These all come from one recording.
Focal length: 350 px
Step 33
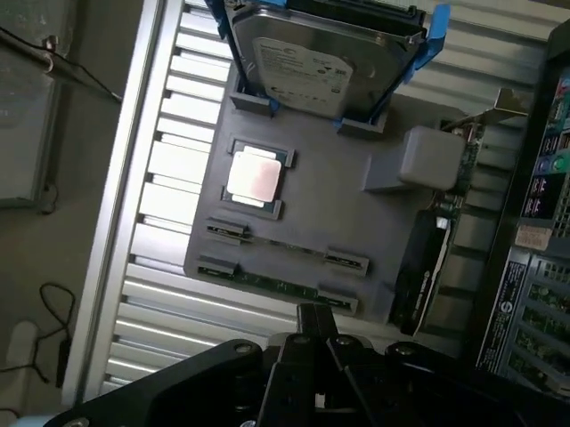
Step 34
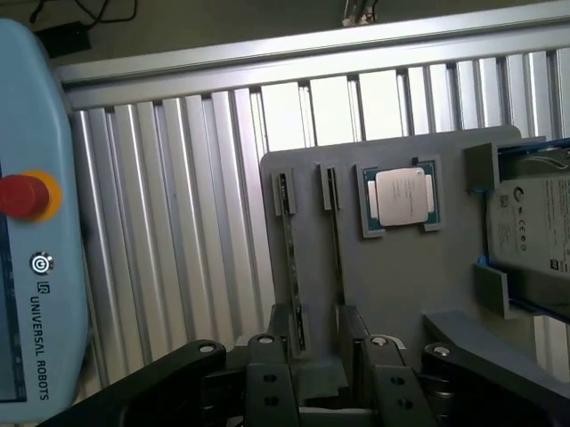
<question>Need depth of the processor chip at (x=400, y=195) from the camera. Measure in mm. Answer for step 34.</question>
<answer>It's 264 millimetres away.</answer>
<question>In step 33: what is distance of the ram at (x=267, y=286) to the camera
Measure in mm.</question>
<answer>It's 318 millimetres away.</answer>
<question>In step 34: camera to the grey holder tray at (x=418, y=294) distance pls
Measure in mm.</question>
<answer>About 283 millimetres from the camera.</answer>
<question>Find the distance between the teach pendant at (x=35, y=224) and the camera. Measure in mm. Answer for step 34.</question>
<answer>249 millimetres.</answer>
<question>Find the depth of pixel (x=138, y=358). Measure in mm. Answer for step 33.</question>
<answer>Somewhere near 338 millimetres.</answer>
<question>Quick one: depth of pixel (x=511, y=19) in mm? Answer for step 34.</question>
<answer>About 275 millimetres.</answer>
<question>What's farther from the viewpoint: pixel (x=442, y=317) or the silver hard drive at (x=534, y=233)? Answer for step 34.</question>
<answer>My answer is pixel (x=442, y=317).</answer>
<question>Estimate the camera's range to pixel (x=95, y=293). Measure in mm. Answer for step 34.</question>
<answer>Close to 294 millimetres.</answer>
